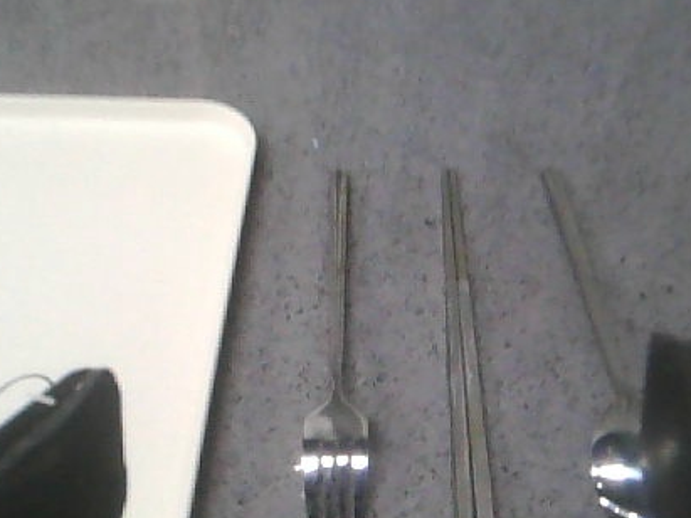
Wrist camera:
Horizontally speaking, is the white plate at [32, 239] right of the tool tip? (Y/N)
N
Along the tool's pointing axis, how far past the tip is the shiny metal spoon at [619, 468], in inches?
6.1 in
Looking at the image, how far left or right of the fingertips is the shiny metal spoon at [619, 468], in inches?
3.4 in right
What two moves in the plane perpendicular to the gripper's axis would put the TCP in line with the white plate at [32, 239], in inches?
6.3 in left, then 3.2 in down
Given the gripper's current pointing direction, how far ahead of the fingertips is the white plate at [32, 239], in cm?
24.9 cm
